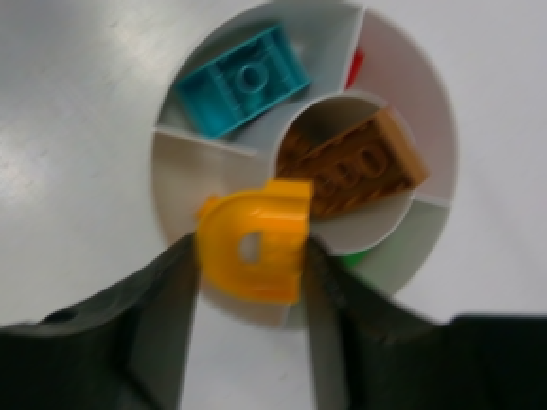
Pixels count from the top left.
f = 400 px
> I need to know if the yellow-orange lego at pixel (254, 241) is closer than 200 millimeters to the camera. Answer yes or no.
Yes.
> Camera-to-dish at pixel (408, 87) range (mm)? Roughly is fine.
192
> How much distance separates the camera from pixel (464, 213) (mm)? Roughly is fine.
320
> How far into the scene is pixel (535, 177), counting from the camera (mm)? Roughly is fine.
337
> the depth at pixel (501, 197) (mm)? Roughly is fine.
330
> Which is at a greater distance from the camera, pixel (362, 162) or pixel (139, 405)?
pixel (362, 162)
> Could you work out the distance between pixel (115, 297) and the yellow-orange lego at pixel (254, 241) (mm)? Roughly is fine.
71
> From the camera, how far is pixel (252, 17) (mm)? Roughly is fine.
165
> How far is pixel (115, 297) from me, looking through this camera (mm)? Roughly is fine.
87
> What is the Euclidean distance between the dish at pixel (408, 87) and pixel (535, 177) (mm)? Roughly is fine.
216
